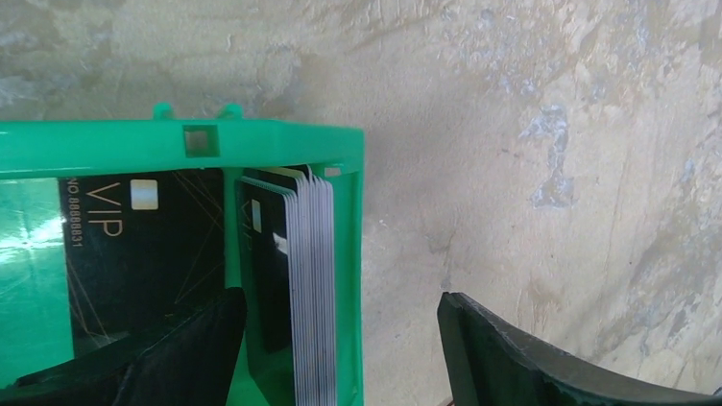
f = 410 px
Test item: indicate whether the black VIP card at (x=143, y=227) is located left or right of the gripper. left
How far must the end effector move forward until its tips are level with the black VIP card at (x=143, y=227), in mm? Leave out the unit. 22
